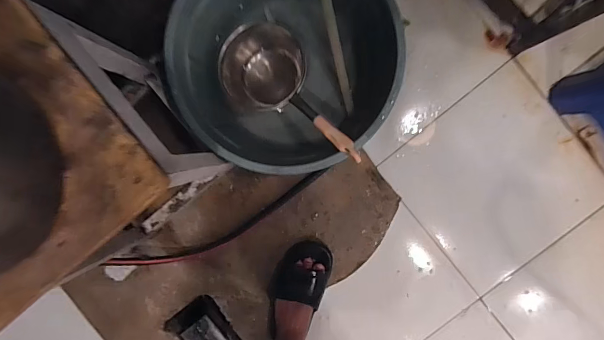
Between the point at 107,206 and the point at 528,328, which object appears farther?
the point at 528,328

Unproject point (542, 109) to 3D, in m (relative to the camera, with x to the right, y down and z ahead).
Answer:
(0.543, -0.136, 0.848)

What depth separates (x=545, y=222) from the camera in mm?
871

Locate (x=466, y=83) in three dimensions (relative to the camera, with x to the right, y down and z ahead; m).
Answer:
(0.376, -0.198, 0.859)

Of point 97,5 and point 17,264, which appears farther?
point 97,5

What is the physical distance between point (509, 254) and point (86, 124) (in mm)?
902

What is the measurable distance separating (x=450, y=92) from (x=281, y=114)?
393 millimetres

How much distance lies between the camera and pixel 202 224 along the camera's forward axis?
909mm

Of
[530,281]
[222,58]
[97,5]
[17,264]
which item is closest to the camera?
[17,264]

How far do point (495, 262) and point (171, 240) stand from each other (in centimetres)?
77.7

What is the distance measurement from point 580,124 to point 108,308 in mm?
1208

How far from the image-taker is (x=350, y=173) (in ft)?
2.898

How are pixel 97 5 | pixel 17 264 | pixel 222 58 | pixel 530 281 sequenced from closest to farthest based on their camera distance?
1. pixel 17 264
2. pixel 97 5
3. pixel 222 58
4. pixel 530 281

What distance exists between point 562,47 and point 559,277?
525mm

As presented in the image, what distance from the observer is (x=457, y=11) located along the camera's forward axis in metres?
0.844

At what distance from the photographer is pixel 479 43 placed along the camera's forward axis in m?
0.851

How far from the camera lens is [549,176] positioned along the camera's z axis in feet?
2.824

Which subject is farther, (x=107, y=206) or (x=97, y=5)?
(x=97, y=5)

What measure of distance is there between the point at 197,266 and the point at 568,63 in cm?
97.8

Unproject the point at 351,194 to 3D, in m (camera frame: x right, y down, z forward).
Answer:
(0.118, 0.059, 0.888)

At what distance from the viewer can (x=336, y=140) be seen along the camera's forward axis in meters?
0.683

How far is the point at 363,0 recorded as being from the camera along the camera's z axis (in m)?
0.724

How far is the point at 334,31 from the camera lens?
28.77 inches
